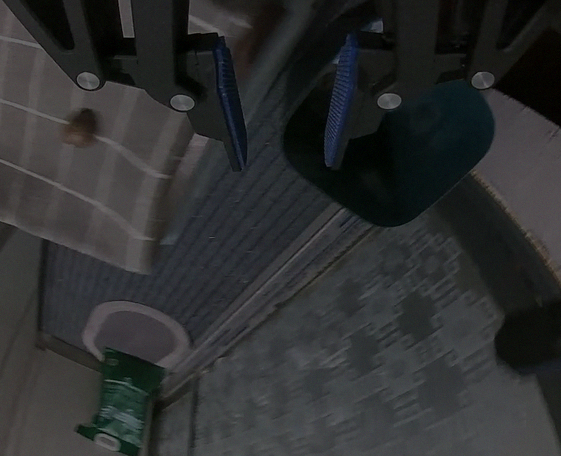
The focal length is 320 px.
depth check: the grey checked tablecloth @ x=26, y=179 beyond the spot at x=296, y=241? No.
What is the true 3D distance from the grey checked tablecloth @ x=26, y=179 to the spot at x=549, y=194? 493 millimeters.
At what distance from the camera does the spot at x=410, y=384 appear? 367 millimeters.
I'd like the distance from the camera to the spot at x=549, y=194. 272 millimeters.
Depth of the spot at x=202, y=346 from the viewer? 991 millimeters.
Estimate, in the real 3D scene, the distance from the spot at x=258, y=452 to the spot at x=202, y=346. 514 millimeters.
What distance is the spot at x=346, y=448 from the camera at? 385 millimeters.
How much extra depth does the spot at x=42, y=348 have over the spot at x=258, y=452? 474 millimeters.
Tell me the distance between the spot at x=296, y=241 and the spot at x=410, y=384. 470 millimeters.
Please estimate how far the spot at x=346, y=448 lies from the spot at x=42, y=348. 1292 millimeters.
